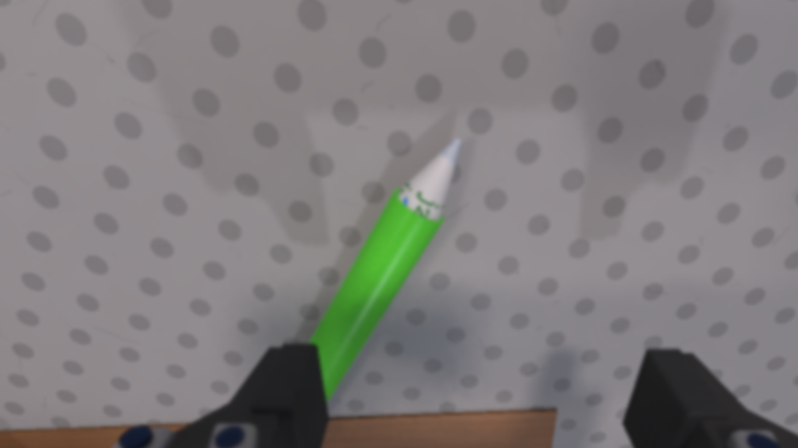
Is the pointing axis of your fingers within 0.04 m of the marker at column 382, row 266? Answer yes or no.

Yes.

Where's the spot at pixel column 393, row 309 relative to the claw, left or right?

My answer: left.

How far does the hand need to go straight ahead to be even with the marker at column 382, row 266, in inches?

1.0 in from the fingertips.

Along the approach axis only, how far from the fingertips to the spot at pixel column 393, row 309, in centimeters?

Something like 4.0 cm.

